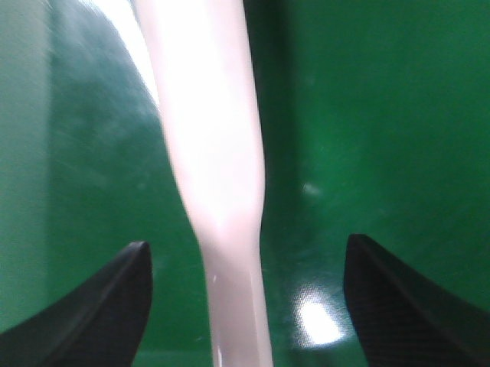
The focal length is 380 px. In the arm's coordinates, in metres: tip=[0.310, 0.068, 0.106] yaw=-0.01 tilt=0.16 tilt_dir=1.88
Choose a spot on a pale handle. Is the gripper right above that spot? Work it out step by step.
Pale handle: pixel (196, 38)
Where the gripper would land: (249, 223)
Gap right in the image ~ -0.022 m
Gap up in the image ~ 0.073 m
Image right, in the arm's axes = (cos(yaw), sin(yaw)) = (cos(-0.01), sin(-0.01)) = (1.000, -0.010)
Image up, in the arm's axes = (-sin(yaw), cos(yaw)) = (0.010, 1.000)
Move = gap right * image right + gap up * image up = -0.022 * (1.000, -0.010) + 0.073 * (0.010, 1.000) = (-0.021, 0.073) m
Goal = tip + move = (0.310, 0.068) + (-0.021, 0.073) = (0.289, 0.141) m
Length of the move = sqrt((-0.021)**2 + 0.073**2) = 0.076 m
Lined up (within 0.02 m)? 0.076 >= 0.02, so no
